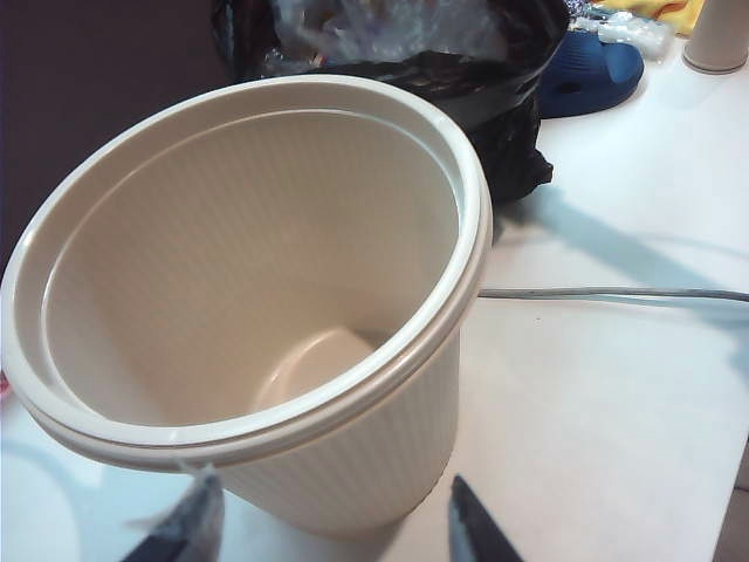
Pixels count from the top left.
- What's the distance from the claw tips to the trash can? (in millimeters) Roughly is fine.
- 345 millimetres
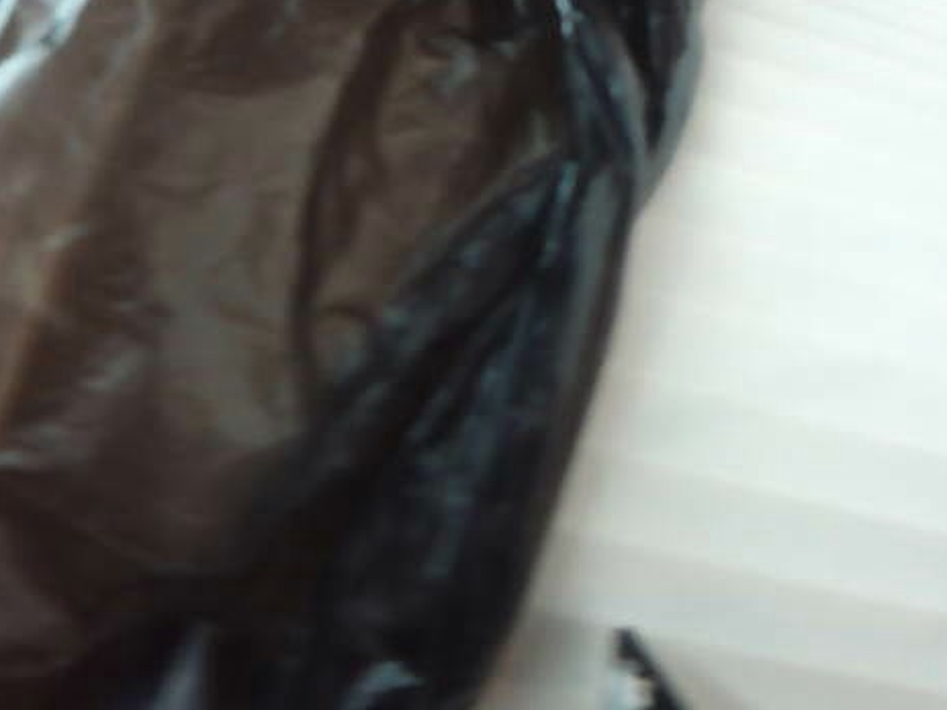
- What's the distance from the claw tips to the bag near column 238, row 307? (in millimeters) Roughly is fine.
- 41 millimetres
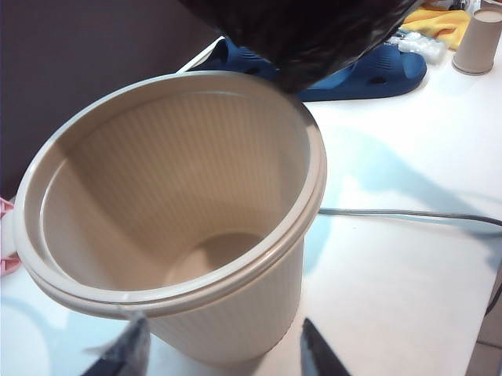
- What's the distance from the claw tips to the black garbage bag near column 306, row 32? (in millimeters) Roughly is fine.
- 235 millimetres
